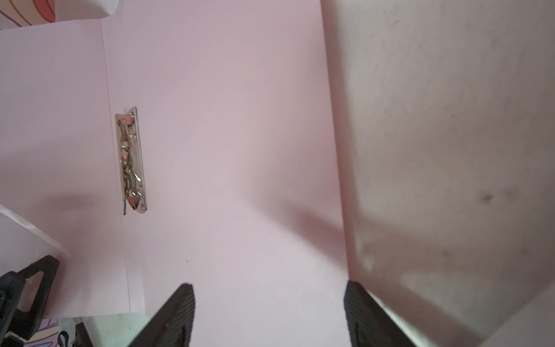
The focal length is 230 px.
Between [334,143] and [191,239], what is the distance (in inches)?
5.01

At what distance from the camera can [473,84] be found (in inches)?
2.87

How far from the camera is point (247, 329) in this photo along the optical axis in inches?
5.74

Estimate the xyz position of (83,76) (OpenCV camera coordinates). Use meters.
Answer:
(-0.222, -0.104, 0.249)

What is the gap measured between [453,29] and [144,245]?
0.271 m

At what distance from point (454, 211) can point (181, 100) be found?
0.533 feet

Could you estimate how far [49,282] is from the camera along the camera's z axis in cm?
24.5

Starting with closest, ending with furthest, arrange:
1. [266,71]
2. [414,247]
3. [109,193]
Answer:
[414,247], [266,71], [109,193]

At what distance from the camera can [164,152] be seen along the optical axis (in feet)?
0.610

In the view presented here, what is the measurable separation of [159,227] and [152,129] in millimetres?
82

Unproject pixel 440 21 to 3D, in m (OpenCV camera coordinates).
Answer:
(0.052, -0.046, 0.075)

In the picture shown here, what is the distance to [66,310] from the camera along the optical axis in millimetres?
258

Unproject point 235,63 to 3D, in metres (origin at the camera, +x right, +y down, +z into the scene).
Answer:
(-0.023, -0.056, 0.123)

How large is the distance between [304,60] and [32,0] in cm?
62.6

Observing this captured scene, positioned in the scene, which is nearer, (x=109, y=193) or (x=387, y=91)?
(x=387, y=91)

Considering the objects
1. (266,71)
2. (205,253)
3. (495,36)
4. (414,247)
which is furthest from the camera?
(205,253)

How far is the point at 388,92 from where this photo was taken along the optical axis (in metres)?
0.086

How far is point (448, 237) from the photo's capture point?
84 mm

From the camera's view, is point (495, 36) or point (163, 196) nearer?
point (495, 36)

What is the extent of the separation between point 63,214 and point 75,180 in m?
0.037

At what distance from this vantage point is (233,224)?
0.461ft

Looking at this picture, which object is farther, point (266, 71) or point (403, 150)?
point (266, 71)

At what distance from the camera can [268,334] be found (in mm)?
137
